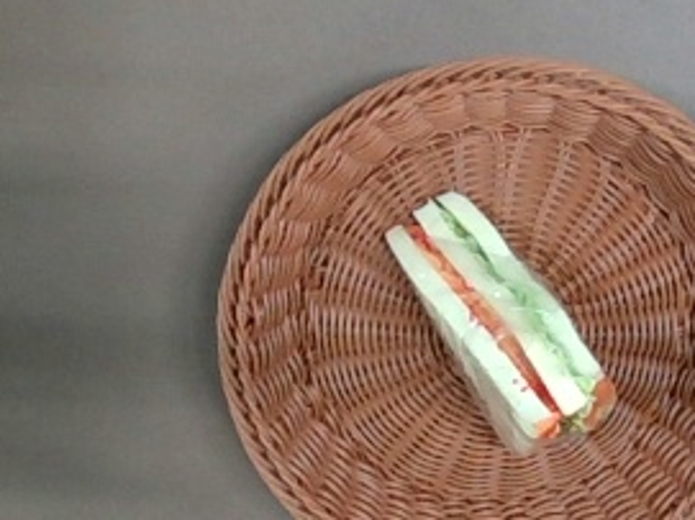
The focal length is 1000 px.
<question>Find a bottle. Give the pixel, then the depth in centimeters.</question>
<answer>I can't see the bottle here.</answer>
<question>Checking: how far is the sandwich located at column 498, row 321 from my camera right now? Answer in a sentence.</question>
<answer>From the viewpoint of this photo, the sandwich located at column 498, row 321 is 46.6 cm away.</answer>
